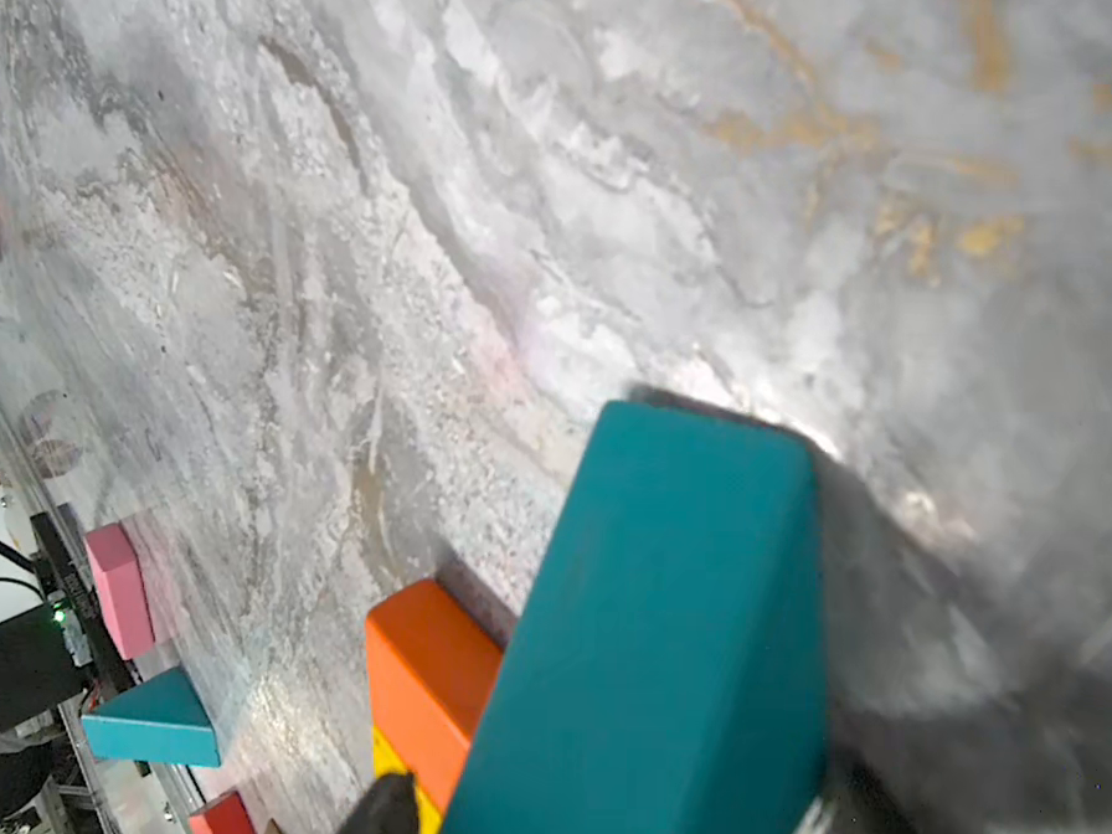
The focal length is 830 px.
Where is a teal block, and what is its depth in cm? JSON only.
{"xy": [645, 757], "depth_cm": 8.0}
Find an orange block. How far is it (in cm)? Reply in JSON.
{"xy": [431, 649], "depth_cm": 14.1}
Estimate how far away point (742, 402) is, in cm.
8.6
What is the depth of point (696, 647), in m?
0.081
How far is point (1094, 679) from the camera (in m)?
0.068
